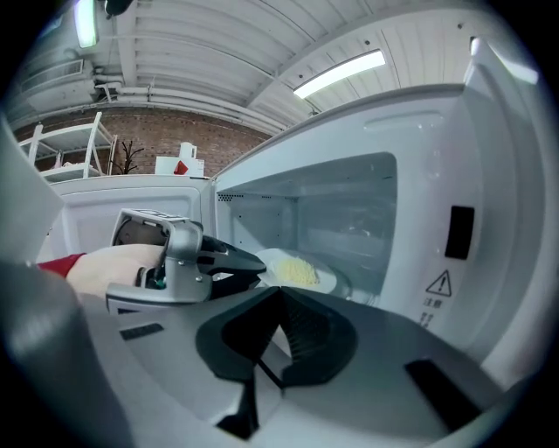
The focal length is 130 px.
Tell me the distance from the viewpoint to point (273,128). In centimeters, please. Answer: About 217 centimeters.
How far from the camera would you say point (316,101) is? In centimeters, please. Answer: About 174 centimeters.
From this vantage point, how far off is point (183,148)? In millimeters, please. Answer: About 1162 millimeters.
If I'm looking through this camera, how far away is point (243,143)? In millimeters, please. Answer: About 2110 millimeters.
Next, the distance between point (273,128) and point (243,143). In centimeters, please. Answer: About 65 centimeters.
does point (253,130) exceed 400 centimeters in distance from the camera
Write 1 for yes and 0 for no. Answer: 0
